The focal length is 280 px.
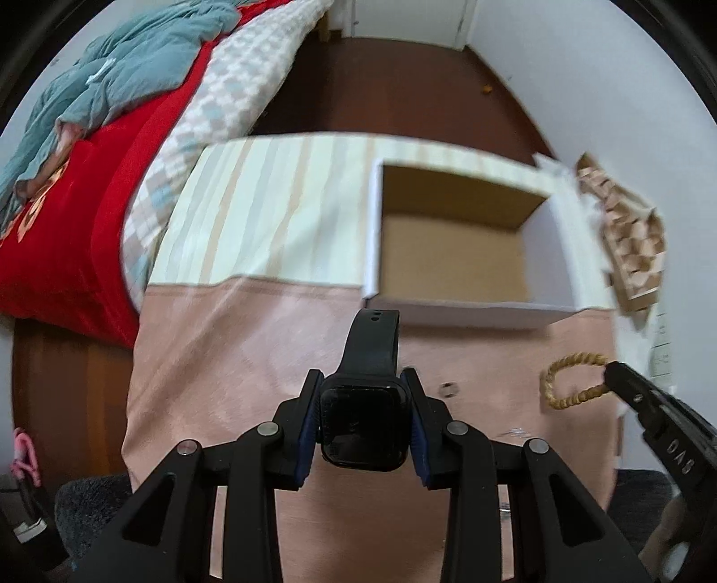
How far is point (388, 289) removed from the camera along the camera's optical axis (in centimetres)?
24.6

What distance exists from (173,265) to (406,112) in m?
1.16

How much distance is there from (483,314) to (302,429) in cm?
16.0

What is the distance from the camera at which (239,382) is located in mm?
213

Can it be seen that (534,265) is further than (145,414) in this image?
Yes

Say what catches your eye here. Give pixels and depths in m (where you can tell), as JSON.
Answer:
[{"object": "open white cardboard box", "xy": [453, 310], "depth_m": 0.181}, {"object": "black smartwatch", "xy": [364, 426], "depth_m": 0.092}, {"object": "striped cloth", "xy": [269, 211], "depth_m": 0.266}, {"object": "bracelet", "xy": [572, 381]}, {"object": "pink mat", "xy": [233, 359], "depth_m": 0.217}]

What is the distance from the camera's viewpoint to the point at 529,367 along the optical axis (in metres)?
0.23

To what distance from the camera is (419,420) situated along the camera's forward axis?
8.6 cm

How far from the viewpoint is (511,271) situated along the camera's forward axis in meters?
0.26

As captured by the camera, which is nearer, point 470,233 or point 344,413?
point 344,413

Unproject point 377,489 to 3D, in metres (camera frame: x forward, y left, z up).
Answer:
(0.193, -0.015, -0.155)

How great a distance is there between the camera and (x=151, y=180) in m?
0.24

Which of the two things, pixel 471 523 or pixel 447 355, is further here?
pixel 447 355

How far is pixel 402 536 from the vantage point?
0.18 m

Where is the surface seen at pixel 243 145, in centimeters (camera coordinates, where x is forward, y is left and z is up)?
(29.8, 15.6, 21.1)

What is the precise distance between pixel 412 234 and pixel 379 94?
3.919 feet

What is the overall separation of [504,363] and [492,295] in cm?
6.7

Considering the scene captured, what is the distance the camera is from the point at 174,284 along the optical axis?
0.777 ft
